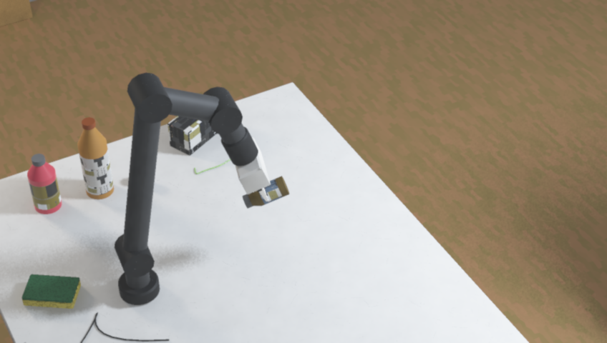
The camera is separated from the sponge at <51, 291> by 231cm.
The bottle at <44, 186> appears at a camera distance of 247cm.
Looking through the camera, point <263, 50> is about 449cm away.
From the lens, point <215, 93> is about 213cm away.
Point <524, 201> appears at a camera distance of 380cm.
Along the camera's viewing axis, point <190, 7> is 473cm out.
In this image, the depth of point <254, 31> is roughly 460cm.
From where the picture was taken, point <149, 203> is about 217cm away.
